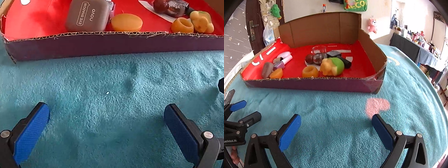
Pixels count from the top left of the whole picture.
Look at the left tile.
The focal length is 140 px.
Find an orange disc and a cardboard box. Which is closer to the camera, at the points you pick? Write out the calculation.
Orange disc: pixel (126, 22), depth ≈ 15.6 cm
Cardboard box: pixel (120, 46), depth ≈ 13.4 cm
Compare the depths: 13.4 < 15.6
Closer to the camera: cardboard box
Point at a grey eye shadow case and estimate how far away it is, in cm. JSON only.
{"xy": [88, 14], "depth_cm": 14.9}
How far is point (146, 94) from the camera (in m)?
0.123
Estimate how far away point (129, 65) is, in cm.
14.4
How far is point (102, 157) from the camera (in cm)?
8.6
